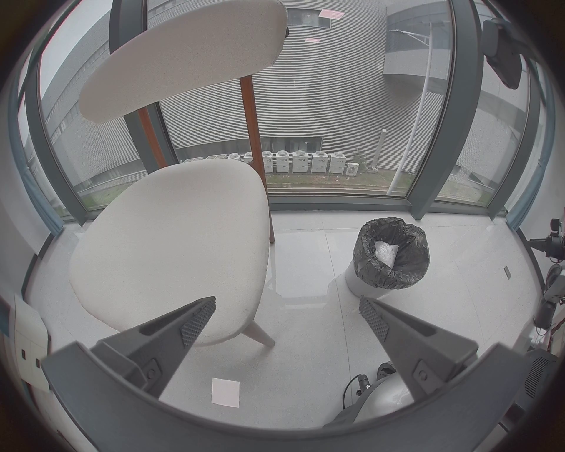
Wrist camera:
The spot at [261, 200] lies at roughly 23 cm from the camera.
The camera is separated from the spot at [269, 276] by 60 cm.
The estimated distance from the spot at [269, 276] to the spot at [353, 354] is 42 cm.
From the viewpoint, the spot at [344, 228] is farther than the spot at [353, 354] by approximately 38 cm.
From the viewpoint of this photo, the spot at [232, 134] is 63 cm away.
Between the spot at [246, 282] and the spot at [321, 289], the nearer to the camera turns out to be the spot at [246, 282].
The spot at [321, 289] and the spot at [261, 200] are 47 cm apart.
